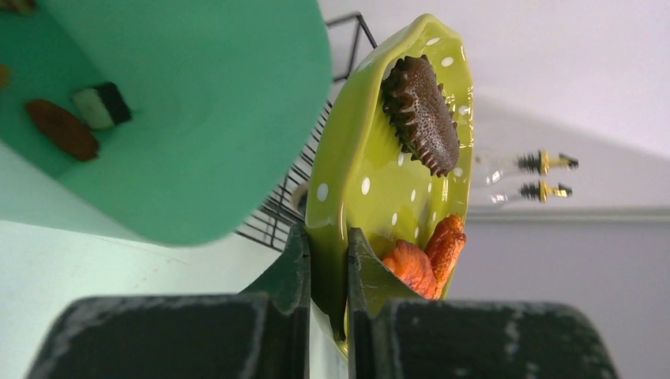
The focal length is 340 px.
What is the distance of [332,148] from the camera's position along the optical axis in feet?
0.397

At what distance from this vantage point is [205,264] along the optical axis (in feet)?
1.499

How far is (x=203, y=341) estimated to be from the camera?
0.032 meters

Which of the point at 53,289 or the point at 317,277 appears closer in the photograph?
the point at 317,277

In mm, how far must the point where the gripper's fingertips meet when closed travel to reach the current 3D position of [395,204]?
56

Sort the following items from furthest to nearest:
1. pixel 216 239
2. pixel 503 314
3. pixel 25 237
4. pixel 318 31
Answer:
pixel 25 237 > pixel 318 31 > pixel 216 239 > pixel 503 314

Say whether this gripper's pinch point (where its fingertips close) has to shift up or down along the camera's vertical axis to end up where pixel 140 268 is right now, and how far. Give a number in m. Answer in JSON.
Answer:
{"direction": "down", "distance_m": 0.069}

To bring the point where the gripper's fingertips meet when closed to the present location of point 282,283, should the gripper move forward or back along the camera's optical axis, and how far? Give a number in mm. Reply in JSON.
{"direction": "back", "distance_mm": 66}

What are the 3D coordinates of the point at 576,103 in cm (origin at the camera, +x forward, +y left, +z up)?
(58.5, -41.5, 15.1)

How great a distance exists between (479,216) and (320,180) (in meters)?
1.016

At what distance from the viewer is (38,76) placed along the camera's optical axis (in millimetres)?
306

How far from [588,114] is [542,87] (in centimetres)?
11.5

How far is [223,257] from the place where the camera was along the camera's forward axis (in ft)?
1.593

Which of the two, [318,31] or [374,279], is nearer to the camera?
[374,279]

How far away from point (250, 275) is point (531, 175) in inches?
18.73

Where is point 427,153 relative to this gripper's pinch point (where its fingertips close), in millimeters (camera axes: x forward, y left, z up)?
(22, -47, 37)

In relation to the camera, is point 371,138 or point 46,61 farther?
point 46,61

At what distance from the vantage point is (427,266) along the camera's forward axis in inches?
7.72

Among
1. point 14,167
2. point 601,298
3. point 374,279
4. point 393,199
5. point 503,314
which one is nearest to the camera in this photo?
point 503,314

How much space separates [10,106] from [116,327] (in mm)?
376

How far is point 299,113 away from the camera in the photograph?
245mm

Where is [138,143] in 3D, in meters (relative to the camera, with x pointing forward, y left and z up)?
(0.331, 0.195, 0.046)

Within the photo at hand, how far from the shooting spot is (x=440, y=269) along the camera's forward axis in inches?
8.88

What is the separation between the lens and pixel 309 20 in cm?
25.3

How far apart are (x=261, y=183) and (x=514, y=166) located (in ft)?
1.339

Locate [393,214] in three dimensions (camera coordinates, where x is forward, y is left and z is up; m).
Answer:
(0.193, -0.032, -0.014)

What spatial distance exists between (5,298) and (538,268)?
1045mm
